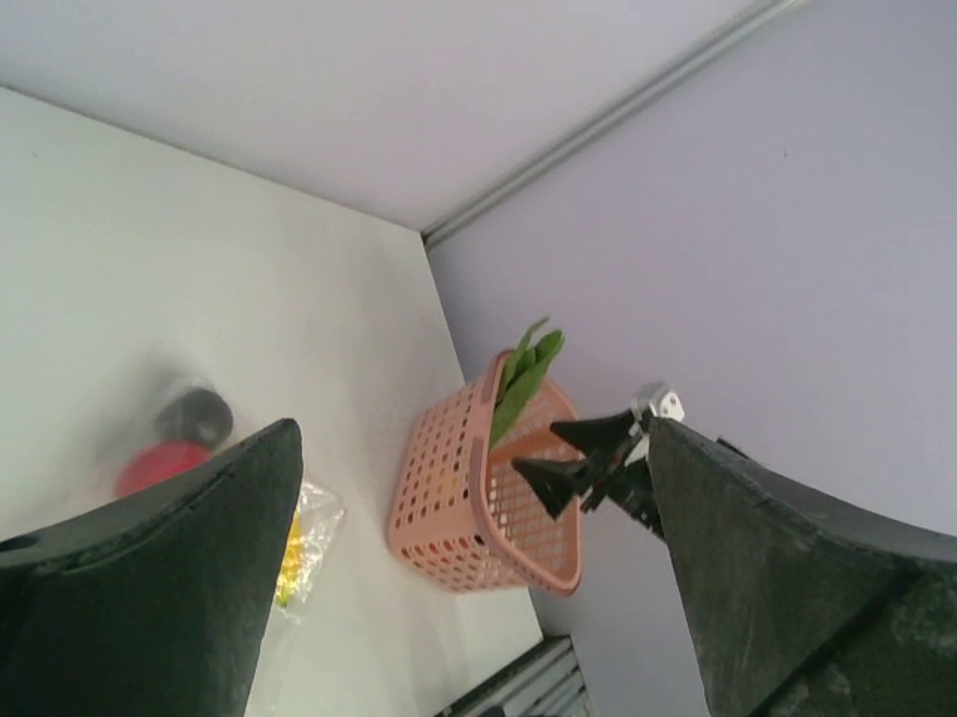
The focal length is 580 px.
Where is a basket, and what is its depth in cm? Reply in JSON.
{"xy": [470, 523], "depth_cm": 61.0}
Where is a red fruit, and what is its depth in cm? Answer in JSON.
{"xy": [168, 459], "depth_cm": 47.2}
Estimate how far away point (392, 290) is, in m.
0.915
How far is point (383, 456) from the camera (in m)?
0.756
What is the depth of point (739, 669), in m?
0.098
